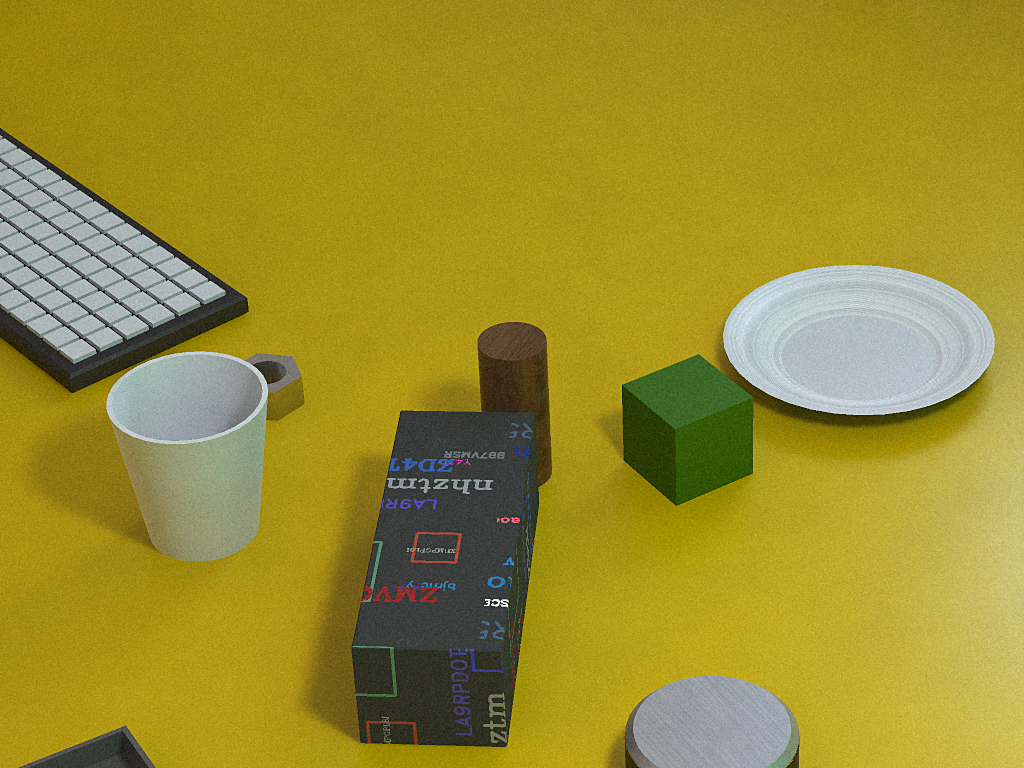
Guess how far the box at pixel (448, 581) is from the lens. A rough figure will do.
1.4 m
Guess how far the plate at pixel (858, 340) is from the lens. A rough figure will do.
1.7 m
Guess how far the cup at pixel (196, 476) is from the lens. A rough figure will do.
1.5 m
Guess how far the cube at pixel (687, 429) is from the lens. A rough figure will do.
1.6 m
